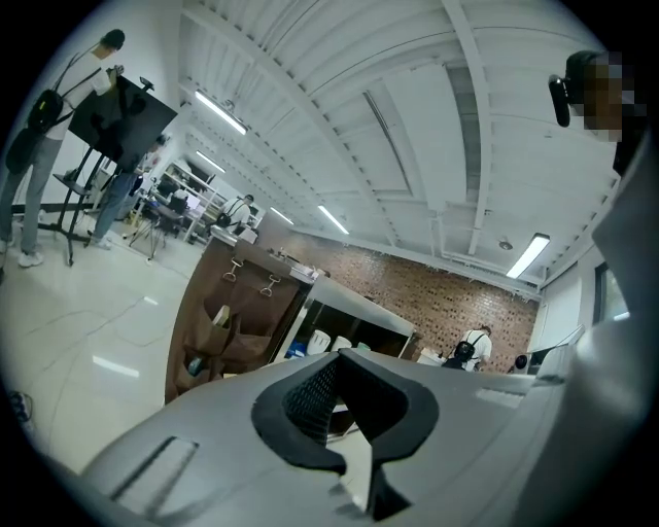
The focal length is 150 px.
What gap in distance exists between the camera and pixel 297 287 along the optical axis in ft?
1.440

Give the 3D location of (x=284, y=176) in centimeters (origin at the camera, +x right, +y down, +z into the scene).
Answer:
(-116.0, -216.5, 342.4)

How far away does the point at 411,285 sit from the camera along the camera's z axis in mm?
3060

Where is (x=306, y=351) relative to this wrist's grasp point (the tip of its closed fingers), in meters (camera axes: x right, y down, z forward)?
(-0.107, 0.283, 0.439)

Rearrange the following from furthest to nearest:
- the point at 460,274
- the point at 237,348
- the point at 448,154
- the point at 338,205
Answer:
1. the point at 338,205
2. the point at 460,274
3. the point at 448,154
4. the point at 237,348

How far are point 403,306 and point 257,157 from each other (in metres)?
4.738

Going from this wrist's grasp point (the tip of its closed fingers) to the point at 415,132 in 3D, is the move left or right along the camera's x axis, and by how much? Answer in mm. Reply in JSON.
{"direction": "right", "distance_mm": 719}

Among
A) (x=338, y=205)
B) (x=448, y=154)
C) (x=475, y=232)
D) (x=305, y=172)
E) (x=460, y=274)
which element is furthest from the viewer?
(x=338, y=205)

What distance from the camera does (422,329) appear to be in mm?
2580

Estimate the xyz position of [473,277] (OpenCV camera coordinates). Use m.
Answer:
(2.681, 0.246, 2.347)

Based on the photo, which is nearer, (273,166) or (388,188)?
(388,188)

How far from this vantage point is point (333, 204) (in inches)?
144.34

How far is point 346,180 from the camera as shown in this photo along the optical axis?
262.9 cm

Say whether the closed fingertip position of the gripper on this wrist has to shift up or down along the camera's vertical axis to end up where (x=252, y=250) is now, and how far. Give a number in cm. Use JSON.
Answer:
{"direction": "up", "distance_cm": 8.6}

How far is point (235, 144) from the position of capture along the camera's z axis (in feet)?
9.395

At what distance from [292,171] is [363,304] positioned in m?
3.580

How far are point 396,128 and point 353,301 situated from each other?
1616 mm

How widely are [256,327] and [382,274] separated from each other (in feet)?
11.255

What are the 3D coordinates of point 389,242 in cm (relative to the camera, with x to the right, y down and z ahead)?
(142.6, -54.7, 368.1)

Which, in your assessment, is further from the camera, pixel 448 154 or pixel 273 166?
pixel 273 166

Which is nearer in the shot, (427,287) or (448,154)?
(448,154)

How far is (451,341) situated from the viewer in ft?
7.234

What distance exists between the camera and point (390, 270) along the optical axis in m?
3.466

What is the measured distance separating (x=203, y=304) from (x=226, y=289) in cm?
6.5

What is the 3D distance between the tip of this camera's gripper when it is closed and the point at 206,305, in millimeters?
383

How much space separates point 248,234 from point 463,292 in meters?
3.657

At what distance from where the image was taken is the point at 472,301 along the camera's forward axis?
2.261 meters
